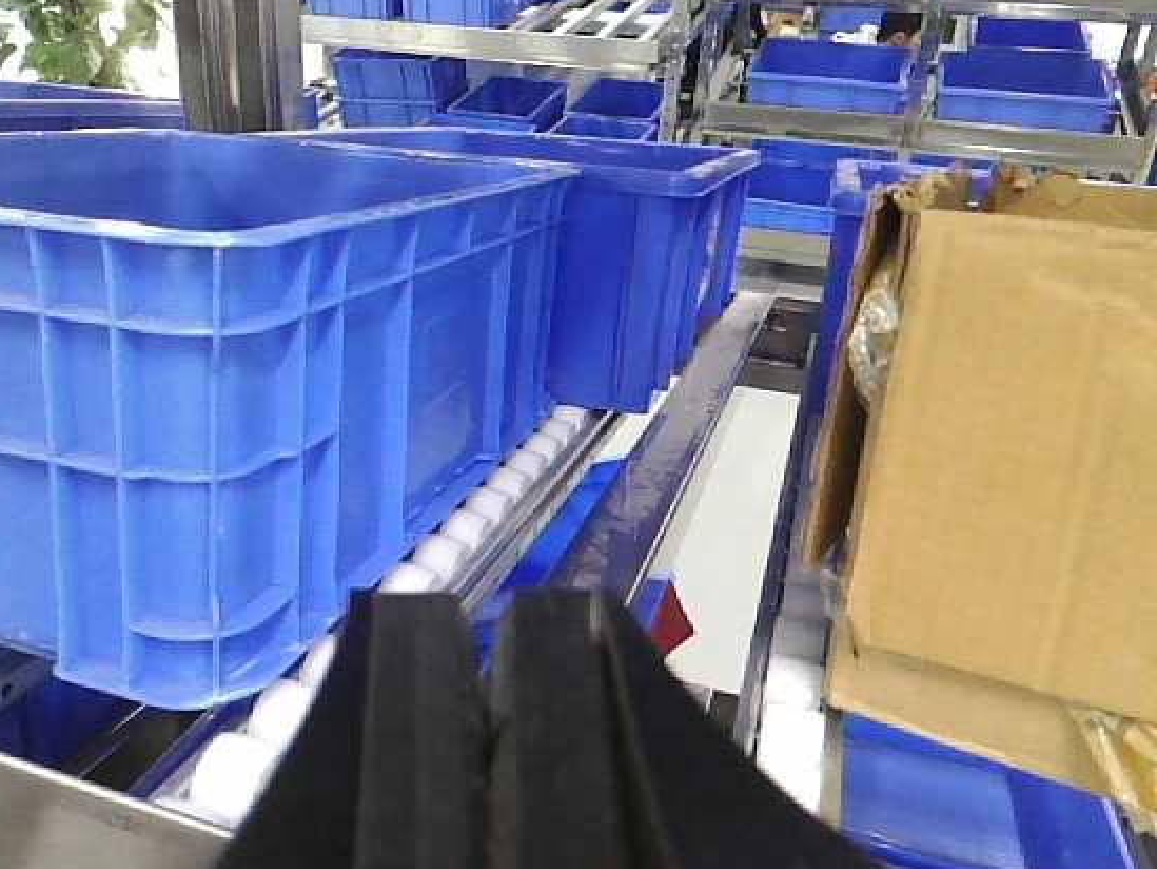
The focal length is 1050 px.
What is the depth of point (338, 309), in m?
0.377
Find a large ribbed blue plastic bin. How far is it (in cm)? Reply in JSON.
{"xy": [152, 387], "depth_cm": 33.0}
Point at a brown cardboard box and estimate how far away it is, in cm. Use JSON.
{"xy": [991, 496], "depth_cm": 35.3}
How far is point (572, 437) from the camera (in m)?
0.703
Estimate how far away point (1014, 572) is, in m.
0.354
